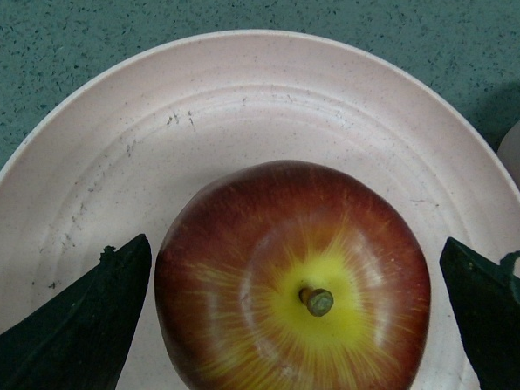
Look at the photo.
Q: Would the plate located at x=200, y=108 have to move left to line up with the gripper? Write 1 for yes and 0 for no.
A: 0
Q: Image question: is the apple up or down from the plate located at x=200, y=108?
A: Down
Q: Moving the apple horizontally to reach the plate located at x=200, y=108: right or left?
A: Left
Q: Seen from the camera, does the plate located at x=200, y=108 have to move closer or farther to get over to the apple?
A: Closer
